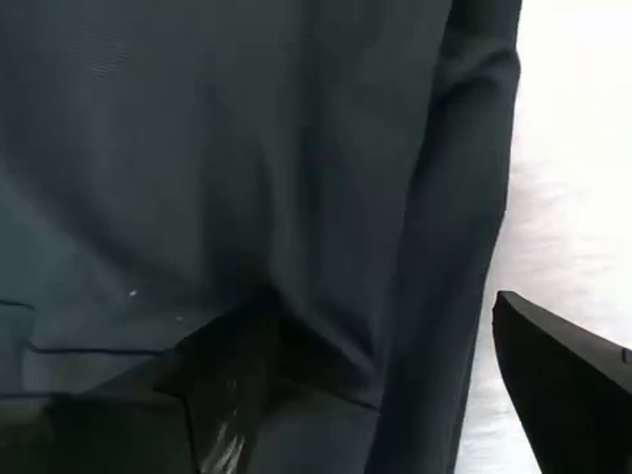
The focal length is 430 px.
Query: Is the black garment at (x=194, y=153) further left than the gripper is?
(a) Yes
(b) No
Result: a
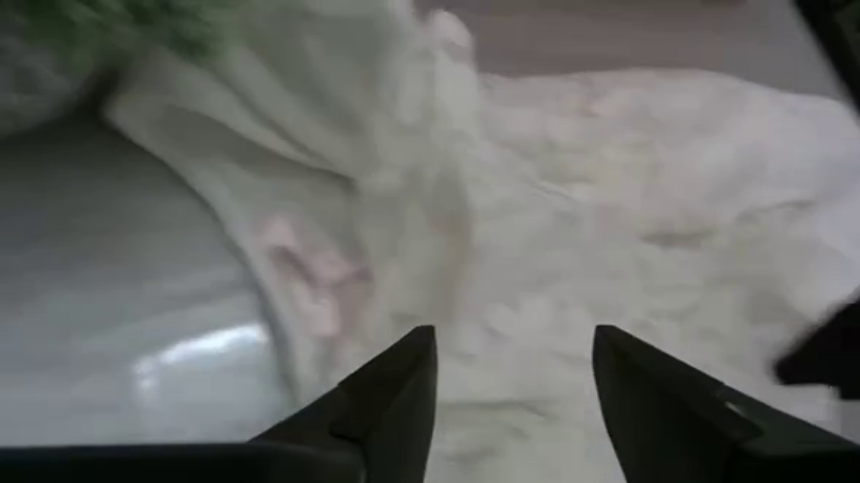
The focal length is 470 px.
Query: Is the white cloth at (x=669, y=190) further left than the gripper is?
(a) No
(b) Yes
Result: a
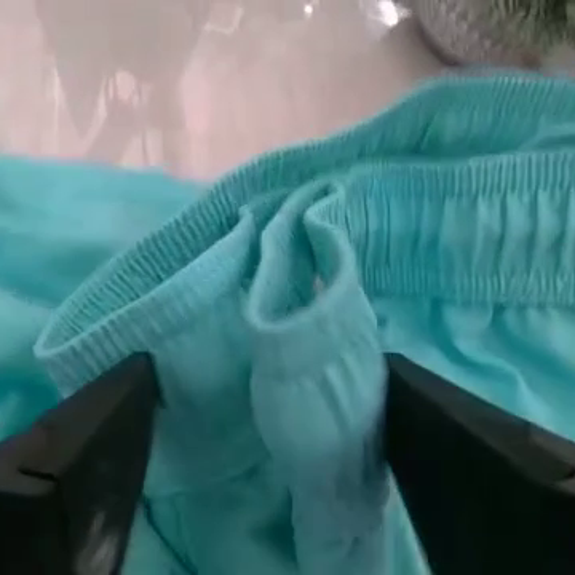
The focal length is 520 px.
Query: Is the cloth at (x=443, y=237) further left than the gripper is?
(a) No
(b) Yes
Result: a
